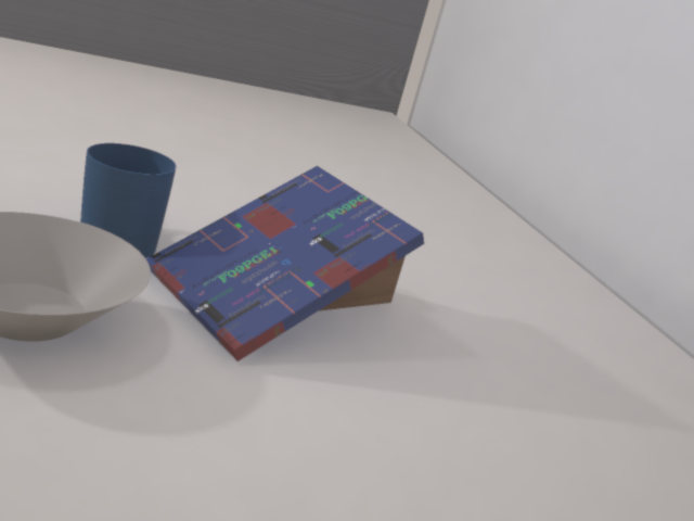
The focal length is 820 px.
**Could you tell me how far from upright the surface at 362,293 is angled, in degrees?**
0

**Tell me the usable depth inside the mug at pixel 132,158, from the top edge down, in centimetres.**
8.6

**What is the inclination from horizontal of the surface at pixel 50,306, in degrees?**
0

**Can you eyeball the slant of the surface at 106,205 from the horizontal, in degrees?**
87

